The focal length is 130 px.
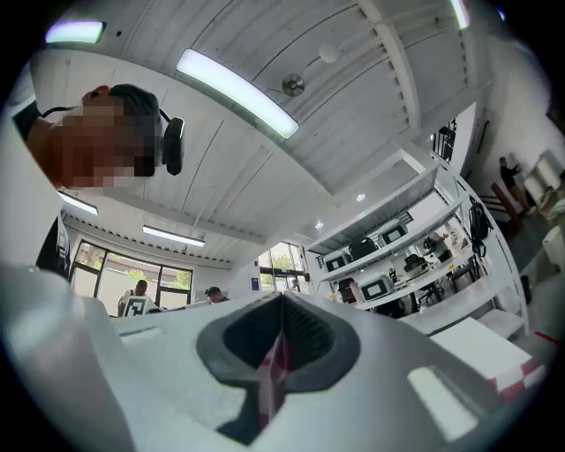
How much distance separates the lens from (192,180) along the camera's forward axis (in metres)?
1.75

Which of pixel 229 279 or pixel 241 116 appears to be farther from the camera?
pixel 229 279

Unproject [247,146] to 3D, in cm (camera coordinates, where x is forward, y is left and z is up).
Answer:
(155.4, 44.4, 102.6)

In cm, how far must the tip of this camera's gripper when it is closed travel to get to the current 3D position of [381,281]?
144.7

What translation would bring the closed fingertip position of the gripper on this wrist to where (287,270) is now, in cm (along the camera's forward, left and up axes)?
(606.3, -26.8, -208.2)

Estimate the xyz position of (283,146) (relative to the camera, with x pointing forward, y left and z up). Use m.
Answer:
(1.633, -0.026, 1.074)

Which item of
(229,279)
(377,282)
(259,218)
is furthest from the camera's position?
(229,279)

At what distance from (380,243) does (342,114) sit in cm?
166.5

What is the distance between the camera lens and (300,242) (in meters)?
7.56

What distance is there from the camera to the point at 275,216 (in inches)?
110.96

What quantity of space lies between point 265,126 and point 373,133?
164.5 cm

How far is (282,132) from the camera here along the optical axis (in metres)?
1.17

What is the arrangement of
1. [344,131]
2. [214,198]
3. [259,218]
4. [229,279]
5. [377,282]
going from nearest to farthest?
[377,282] < [344,131] < [214,198] < [259,218] < [229,279]

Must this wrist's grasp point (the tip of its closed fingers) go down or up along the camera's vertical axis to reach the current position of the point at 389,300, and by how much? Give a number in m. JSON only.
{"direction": "down", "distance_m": 0.597}

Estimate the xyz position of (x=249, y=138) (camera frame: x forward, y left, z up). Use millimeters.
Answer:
(1463, 405, 1097)

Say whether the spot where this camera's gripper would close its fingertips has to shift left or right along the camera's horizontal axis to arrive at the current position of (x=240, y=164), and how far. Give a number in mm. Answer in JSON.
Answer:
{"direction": "left", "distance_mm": 576}

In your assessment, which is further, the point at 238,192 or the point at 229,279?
the point at 229,279

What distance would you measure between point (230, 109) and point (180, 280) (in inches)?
171.25

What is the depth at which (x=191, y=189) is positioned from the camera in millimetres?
1873

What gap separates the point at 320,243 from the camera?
169.9cm

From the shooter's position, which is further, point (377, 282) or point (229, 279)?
point (229, 279)

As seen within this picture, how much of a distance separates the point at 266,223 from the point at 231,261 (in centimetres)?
234.5

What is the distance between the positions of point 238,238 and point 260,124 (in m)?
2.26

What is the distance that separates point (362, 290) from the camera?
1.16 metres

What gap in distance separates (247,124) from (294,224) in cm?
206.5

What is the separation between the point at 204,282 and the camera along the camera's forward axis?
11.488 ft

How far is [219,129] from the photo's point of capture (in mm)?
1297
